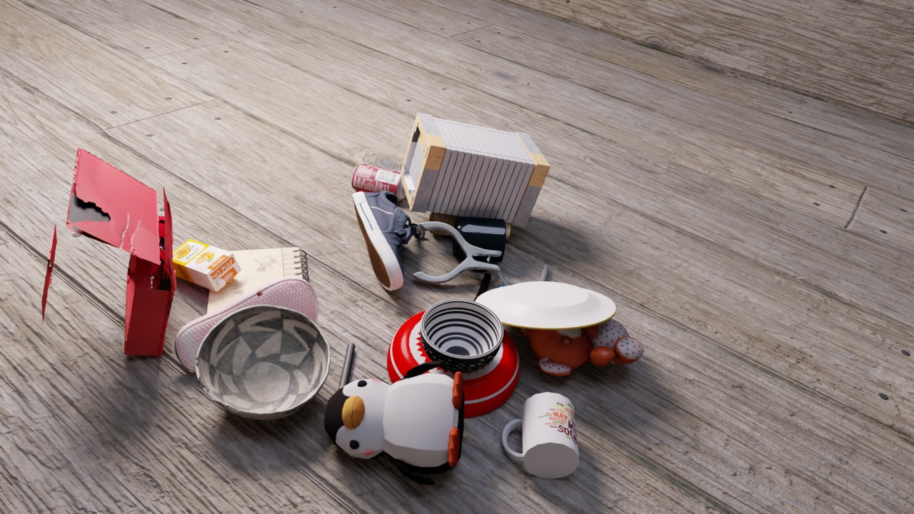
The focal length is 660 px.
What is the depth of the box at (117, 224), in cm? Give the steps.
Edge pixels: (117, 168), (125, 354)
True size ≈ 27.4 cm
Apparent size = √((125 − 117)² + (354 − 168)²) = 186 px
Distance = focal length × true size ÷ apparent size = 660 × 27.4 ÷ 186 = 97.2 cm
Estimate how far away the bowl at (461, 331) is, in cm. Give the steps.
Edge pixels: (420, 333), (504, 333)
True size ≈ 12.3 cm
Apparent size = 504 − 420 = 84 px
Distance = focal length × true size ÷ apparent size = 660 × 12.3 ÷ 84 = 96.6 cm
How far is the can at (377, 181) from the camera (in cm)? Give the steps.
Edge pixels: (351, 177), (401, 185)
True size ≈ 11.1 cm
Apparent size = √((401 − 351)² + (185 − 177)²) = 51 px
Distance = focal length × true size ÷ apparent size = 660 × 11.1 ÷ 51 = 143.6 cm
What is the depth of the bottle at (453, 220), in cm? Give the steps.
Edge pixels: (428, 219), (511, 228)
True size ≈ 17.0 cm
Apparent size = √((511 − 428)² + (228 − 219)²) = 83 px
Distance = focal length × true size ÷ apparent size = 660 × 17.0 ÷ 83 = 135.2 cm
